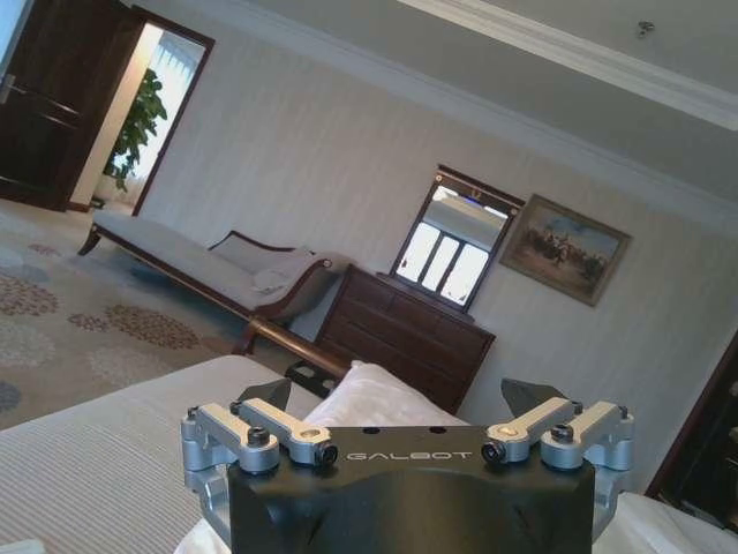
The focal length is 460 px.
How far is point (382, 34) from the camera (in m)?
3.27
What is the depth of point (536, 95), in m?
3.10
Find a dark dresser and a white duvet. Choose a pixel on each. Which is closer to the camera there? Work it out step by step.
Dark dresser: at (381, 322), depth ≈ 331.1 cm
White duvet: at (373, 398), depth ≈ 145.9 cm
Compare the depths: 145.9 < 331.1
Answer: white duvet
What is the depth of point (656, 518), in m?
1.50
